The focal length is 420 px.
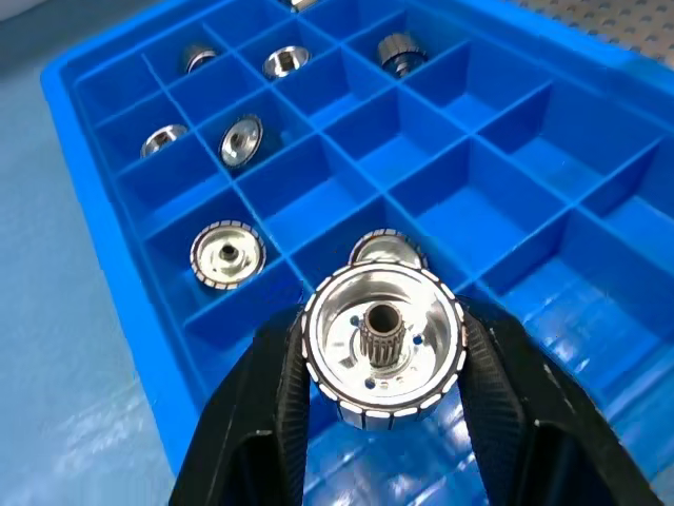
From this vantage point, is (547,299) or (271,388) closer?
(271,388)

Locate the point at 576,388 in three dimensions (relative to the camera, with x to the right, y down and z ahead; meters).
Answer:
(0.039, 0.022, 0.067)

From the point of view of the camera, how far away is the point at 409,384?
0.293 ft

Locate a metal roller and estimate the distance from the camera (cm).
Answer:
(383, 346), 8.8 cm

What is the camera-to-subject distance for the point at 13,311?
27.9 cm

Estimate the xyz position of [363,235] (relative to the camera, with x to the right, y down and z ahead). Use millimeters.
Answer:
(13, -10, 209)

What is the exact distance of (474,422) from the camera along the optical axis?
0.279 ft

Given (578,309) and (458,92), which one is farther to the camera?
(458,92)

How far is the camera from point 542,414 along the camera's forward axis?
6.3 cm

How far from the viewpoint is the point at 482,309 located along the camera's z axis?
0.301ft

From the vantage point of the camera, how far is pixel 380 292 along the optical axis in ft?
0.335

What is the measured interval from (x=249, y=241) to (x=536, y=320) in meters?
0.147

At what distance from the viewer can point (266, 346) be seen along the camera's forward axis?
3.29 inches

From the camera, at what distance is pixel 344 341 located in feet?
0.317

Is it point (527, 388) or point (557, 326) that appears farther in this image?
point (557, 326)

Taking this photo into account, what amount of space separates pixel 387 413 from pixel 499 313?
32mm

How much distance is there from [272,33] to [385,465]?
26.6 centimetres

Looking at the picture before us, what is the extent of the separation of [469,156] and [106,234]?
0.179m
